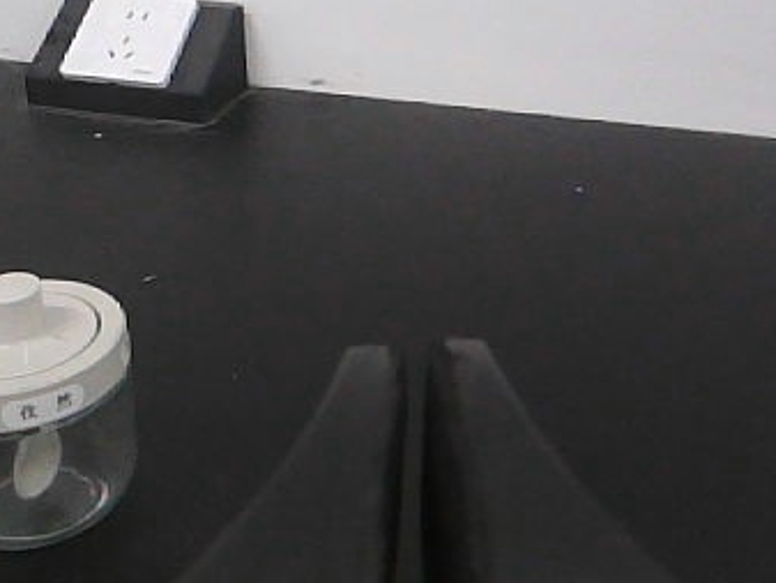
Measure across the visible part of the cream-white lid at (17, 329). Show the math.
Physical size ~ 6.1 cm
Edges: (17, 273), (17, 432)
Size in the image = 432 - 273 = 159 px
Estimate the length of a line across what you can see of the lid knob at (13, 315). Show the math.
Physical size ~ 2.7 cm
Edges: (10, 272), (15, 341)
Size in the image = sqrt((15 - 10)**2 + (341 - 272)**2) = 69 px
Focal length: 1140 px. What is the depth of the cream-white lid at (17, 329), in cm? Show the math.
Depth = focal length * physical size / size in the image = 1140 * 6.1 / 159 = 43.7 cm
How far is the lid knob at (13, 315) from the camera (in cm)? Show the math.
Depth = focal length * physical size / size in the image = 1140 * 2.7 / 69 = 44.6 cm
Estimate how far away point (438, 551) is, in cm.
10.6
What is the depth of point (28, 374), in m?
0.41
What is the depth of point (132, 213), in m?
0.71
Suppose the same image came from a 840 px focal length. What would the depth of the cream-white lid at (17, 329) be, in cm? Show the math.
Depth = focal length * physical size / size in the image = 840 * 6.1 / 159 = 32.2 cm
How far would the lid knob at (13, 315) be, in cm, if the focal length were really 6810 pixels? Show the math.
Depth = focal length * physical size / size in the image = 6810 * 2.7 / 69 = 266.5 cm
